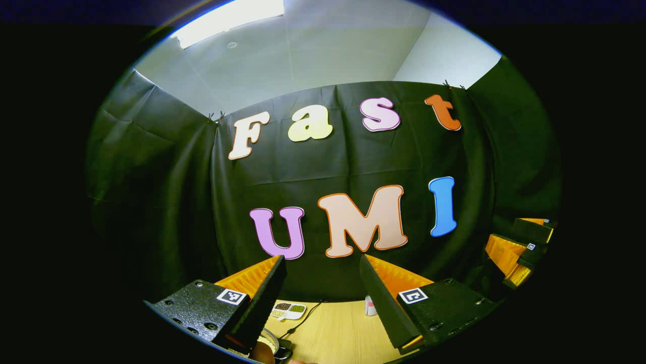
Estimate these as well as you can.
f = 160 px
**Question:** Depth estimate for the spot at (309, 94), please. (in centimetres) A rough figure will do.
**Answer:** 80 cm

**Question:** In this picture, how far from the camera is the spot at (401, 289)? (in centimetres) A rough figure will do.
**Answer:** 7 cm

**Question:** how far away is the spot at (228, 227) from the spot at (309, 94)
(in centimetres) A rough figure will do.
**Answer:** 97 cm

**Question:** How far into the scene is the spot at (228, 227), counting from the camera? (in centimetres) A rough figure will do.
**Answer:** 77 cm

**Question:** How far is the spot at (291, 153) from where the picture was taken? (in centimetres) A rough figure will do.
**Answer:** 74 cm

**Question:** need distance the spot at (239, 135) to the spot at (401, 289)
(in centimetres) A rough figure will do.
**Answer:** 105 cm

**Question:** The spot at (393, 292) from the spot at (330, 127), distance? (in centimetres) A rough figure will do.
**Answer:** 75 cm

